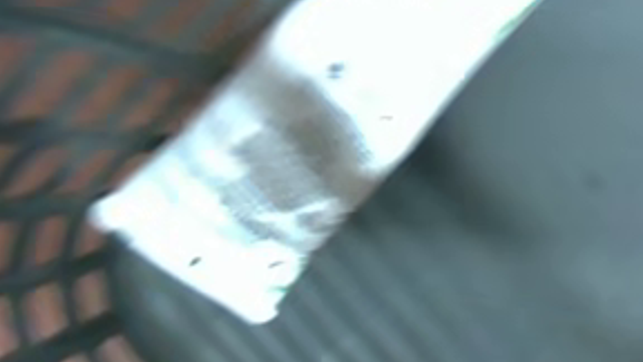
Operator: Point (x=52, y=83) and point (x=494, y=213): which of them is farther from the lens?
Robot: Point (x=494, y=213)
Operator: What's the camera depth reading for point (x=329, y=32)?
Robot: 255 millimeters
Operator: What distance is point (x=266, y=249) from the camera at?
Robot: 278 millimeters
